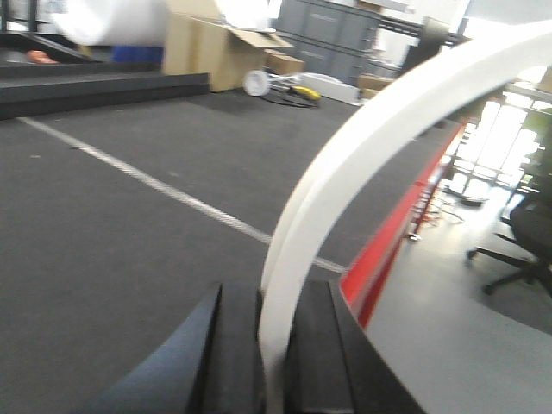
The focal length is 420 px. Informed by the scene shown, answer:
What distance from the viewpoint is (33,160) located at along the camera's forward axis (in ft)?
2.866

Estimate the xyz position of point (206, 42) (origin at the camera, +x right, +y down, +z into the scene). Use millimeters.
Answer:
(-221, -545, 1602)

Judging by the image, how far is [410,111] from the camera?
0.088m

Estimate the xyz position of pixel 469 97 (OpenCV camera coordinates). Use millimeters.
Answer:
(42, -19, 87)

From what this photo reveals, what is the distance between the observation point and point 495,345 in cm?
185.2

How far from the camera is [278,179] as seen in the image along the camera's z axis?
1.061 metres

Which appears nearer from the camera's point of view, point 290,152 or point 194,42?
point 290,152

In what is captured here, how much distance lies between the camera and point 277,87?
2032mm

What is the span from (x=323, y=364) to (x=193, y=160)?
991 millimetres

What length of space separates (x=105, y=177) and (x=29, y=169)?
0.139 metres

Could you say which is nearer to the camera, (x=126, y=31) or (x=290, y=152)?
(x=290, y=152)

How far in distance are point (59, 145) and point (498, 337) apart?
6.296 feet

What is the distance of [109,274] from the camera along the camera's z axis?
2.027 ft

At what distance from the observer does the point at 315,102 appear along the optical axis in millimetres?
1933

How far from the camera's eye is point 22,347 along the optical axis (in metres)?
0.479

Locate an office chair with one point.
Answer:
(526, 242)

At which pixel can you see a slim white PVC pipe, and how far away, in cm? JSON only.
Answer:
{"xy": [362, 129], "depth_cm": 9.4}

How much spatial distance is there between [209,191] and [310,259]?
2.741 feet

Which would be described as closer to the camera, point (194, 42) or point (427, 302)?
point (194, 42)
